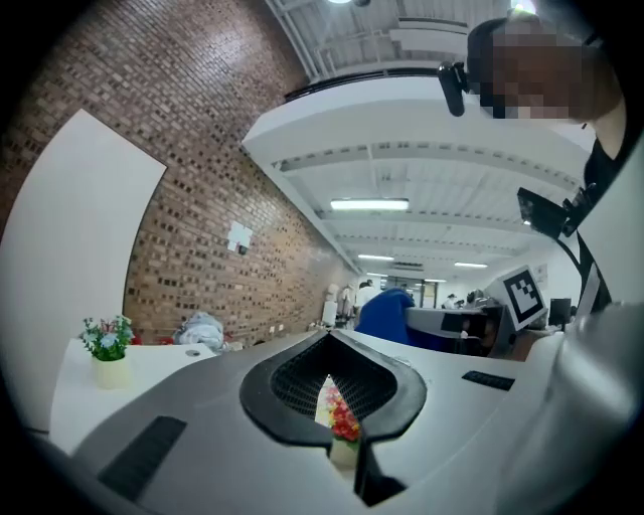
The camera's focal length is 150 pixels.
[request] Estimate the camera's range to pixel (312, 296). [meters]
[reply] 3.438
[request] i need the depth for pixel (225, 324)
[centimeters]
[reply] 142.4
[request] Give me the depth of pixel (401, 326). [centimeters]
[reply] 15.8
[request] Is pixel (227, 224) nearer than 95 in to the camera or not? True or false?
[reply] true
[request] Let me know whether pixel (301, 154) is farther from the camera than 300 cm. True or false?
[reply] false
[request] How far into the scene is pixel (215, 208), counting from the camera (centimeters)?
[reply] 126.2
